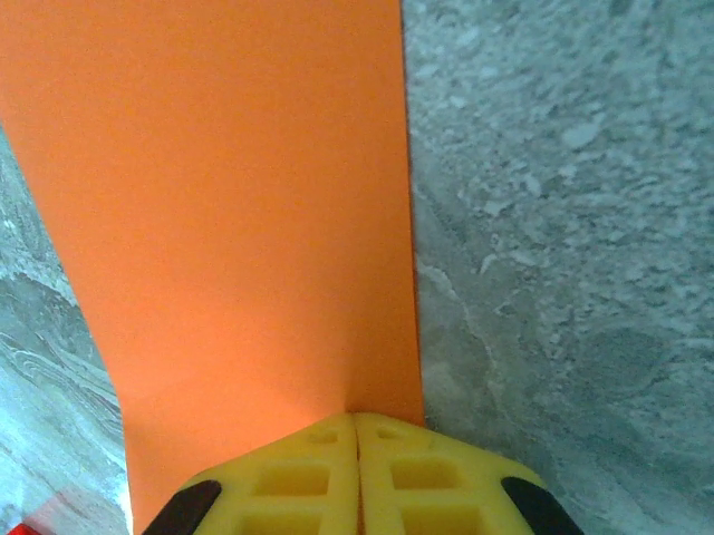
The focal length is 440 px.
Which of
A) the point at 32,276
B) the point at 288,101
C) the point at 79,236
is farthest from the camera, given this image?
the point at 32,276

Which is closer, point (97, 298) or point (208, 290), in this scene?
point (208, 290)

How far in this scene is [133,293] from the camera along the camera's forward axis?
10.7 centimetres

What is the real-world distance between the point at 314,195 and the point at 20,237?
103mm

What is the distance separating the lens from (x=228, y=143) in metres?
0.074

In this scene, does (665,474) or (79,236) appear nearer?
(665,474)

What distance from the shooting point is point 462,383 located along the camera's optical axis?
76 millimetres

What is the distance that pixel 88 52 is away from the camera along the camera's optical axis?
0.261 ft

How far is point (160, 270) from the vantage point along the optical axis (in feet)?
0.321

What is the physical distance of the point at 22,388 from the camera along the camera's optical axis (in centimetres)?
17.4

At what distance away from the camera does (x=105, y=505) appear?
0.190m

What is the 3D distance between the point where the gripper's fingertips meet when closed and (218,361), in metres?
0.038

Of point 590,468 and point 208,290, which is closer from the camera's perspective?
point 590,468

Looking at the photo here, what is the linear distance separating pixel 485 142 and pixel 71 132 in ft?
0.281

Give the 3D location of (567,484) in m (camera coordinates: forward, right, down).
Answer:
(0.075, 0.036, 0.038)

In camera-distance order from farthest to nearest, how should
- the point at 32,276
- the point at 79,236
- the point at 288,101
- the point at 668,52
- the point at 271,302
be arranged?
1. the point at 32,276
2. the point at 79,236
3. the point at 271,302
4. the point at 288,101
5. the point at 668,52

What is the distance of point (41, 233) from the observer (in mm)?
116

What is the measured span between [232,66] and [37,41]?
4.8cm

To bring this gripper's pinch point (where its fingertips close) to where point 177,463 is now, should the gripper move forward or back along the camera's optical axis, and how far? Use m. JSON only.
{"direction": "forward", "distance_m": 0.042}

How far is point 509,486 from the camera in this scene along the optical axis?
0.200 ft

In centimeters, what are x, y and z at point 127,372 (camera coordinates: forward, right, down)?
(12.5, -6.7, 3.0)

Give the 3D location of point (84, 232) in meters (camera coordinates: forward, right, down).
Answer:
(0.105, -0.067, -0.009)

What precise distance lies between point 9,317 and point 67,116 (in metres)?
0.098

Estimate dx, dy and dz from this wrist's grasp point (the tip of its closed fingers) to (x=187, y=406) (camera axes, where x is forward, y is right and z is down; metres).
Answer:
(0.025, -0.048, 0.002)

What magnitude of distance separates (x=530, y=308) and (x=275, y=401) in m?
0.063

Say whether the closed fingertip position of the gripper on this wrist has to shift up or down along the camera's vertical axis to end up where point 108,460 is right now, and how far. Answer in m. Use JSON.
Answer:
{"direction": "down", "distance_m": 0.039}

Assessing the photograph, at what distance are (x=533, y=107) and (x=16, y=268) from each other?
0.493 ft
